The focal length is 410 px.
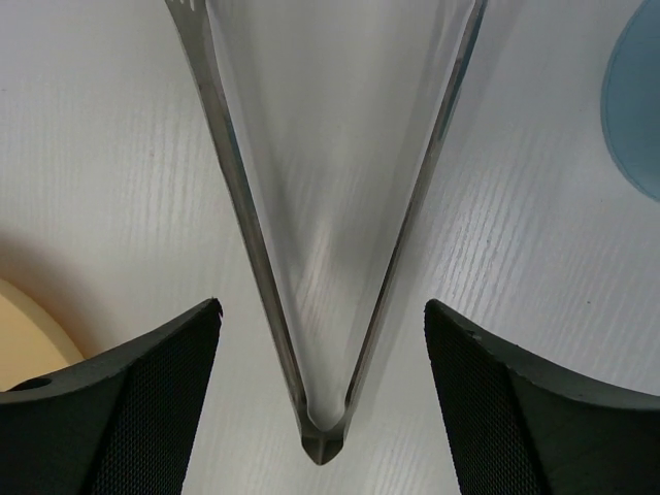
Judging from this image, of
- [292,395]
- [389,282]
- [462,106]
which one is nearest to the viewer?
[462,106]

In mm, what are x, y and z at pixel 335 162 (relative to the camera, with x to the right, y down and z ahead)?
(3, -40, 185)

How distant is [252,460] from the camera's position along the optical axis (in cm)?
23.5

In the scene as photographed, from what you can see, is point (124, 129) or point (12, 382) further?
point (12, 382)

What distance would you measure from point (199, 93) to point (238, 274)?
8.8 centimetres

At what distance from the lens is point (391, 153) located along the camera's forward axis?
0.181 metres

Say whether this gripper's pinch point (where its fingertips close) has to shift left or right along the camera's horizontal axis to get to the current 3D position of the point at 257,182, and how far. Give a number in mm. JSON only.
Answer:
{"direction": "left", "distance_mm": 31}

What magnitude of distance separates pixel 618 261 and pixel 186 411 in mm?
191

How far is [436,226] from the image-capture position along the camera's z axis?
0.188 meters

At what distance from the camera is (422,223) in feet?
0.618

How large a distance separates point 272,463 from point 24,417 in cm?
20.8

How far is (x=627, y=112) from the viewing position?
16.0 cm

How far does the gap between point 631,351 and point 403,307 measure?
0.112 meters

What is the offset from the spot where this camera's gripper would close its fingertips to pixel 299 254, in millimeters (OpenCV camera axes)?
(-11, -19, 49)

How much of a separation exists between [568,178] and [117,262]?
222mm

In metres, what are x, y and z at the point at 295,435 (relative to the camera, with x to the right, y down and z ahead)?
(-0.020, 0.104, 0.227)

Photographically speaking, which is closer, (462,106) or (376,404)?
(462,106)

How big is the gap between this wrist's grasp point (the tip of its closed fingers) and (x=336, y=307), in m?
0.056

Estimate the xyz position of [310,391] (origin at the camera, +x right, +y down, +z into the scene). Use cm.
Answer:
(-1.0, 7.6, 21.8)

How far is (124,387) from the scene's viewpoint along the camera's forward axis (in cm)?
7.8

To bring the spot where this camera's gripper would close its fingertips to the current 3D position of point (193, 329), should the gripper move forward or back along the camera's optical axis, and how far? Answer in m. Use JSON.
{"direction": "back", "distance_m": 0.031}

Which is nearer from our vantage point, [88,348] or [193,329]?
[193,329]

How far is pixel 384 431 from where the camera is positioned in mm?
221

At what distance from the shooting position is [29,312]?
7.78 inches

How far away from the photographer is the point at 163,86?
7.23 inches

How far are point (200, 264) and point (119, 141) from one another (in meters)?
0.070

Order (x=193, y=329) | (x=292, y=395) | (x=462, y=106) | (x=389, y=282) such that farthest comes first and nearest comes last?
(x=292, y=395), (x=389, y=282), (x=462, y=106), (x=193, y=329)
